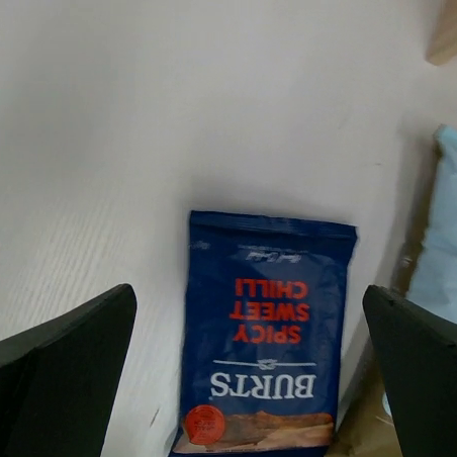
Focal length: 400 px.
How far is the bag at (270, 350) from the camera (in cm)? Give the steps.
Physical span ≈ 12.1 cm
Edge pixels: (184, 343), (339, 357)
Apparent span = √((339 − 184)² + (357 − 343)²) = 156 px
Distance = focal length × physical span / apparent span = 400 × 12.1 / 156 = 31.0 cm
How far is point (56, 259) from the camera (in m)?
0.278
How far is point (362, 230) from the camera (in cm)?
33.5
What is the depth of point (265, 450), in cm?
29.6
